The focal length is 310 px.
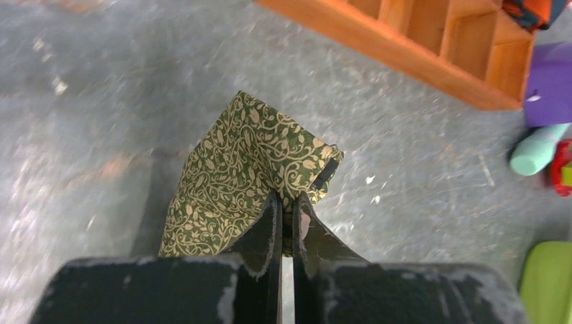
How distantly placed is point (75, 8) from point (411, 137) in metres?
0.320

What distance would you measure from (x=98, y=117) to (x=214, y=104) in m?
0.076

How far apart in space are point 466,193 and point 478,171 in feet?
0.132

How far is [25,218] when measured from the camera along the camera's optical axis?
7.27 inches

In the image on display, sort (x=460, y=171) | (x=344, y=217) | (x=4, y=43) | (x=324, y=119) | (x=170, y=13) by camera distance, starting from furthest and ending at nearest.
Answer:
1. (x=460, y=171)
2. (x=344, y=217)
3. (x=324, y=119)
4. (x=170, y=13)
5. (x=4, y=43)

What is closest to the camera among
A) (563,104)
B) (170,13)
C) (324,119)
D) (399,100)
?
(170,13)

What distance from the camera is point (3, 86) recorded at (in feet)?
0.571

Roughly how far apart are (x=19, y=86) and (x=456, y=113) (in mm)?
422

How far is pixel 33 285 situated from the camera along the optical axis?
0.624 ft

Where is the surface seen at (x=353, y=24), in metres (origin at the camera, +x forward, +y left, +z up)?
(0.240, -0.053, 0.108)

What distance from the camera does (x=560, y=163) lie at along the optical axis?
0.505m

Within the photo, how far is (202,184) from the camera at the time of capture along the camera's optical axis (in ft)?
0.500

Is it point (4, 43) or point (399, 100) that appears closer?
point (4, 43)

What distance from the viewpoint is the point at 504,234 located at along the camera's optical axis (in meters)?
0.482

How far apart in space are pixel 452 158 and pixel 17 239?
0.428 m

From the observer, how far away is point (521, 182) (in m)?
0.494

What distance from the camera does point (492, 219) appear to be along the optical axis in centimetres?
45.7

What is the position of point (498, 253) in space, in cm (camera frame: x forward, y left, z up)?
(47.8, -33.4, -14.4)

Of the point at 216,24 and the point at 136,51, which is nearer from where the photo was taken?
the point at 136,51

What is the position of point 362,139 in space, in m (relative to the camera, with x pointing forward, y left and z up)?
(0.310, -0.077, 0.023)

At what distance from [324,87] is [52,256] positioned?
23.6 cm

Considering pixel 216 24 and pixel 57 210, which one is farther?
pixel 216 24

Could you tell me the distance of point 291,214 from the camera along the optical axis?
0.384ft
